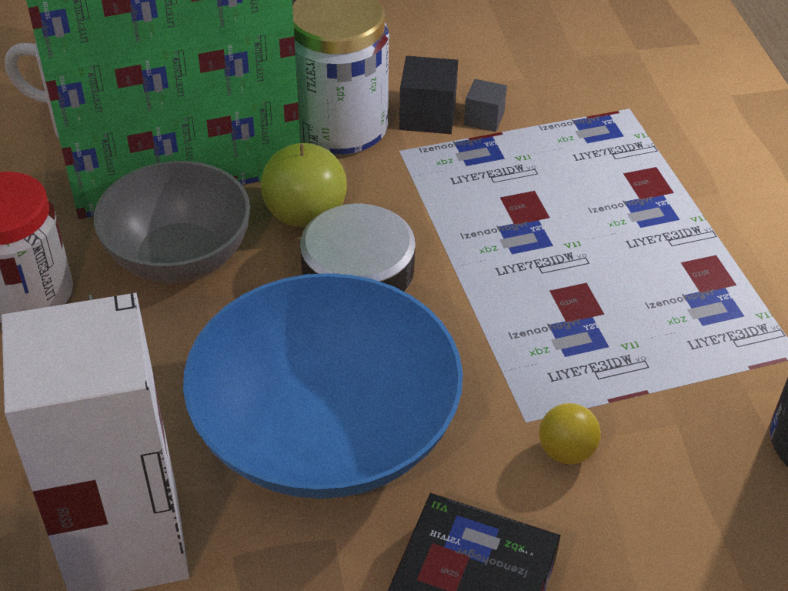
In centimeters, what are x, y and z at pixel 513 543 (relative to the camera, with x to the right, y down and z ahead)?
(7.2, 14.8, 73.1)

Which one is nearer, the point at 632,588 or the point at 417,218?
the point at 632,588

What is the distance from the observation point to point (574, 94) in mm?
1080

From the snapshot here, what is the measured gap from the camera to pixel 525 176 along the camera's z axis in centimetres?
100.3

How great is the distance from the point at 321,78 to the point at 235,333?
0.237m

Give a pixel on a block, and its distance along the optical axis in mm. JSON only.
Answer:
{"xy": [485, 105], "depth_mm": 1026}

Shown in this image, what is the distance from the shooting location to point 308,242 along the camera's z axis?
0.896 m

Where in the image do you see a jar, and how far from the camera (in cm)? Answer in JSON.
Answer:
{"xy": [342, 73], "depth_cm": 95.2}

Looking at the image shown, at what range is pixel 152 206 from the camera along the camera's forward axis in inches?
37.31

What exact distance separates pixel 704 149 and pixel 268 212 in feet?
1.217

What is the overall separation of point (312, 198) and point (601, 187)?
244mm

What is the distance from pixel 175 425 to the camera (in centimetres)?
82.3

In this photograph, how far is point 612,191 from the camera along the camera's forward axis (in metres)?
0.991

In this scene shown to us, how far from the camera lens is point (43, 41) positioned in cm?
84.1

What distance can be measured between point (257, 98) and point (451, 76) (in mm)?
178

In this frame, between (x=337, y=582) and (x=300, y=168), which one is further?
(x=300, y=168)

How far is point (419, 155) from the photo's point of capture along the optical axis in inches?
40.16

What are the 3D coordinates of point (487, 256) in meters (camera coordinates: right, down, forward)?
(0.072, -0.030, 0.938)

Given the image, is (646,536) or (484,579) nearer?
(484,579)
